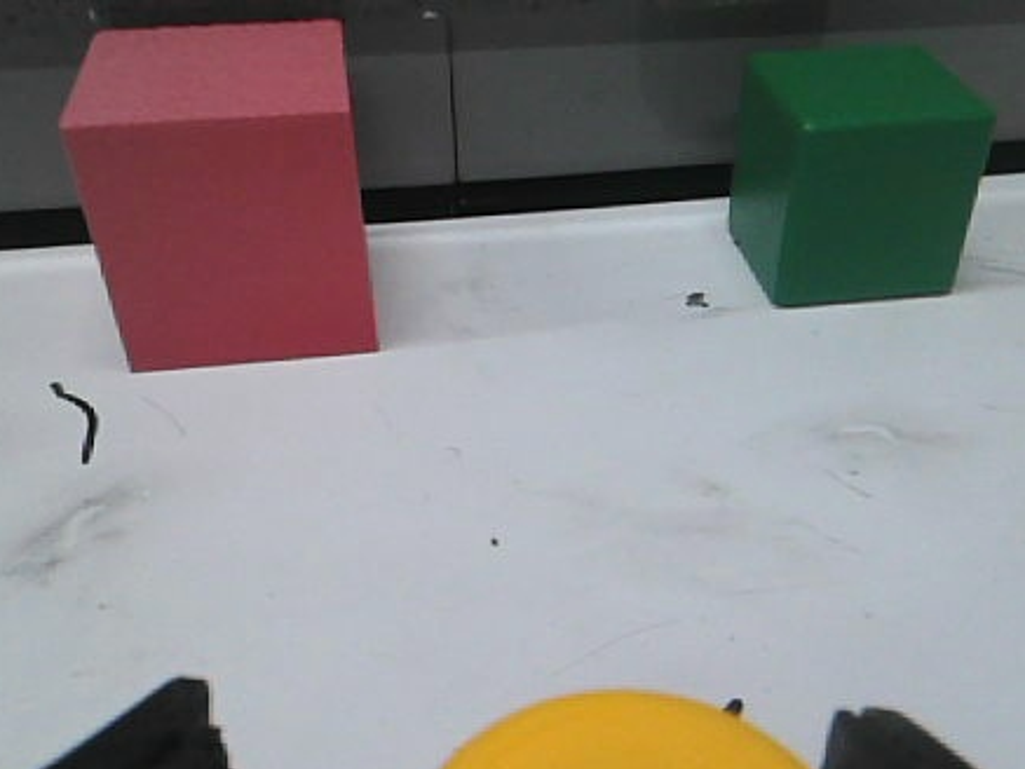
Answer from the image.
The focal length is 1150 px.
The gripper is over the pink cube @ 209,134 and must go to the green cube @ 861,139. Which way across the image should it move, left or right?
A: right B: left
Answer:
A
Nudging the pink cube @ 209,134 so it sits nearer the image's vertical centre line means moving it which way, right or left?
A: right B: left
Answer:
A
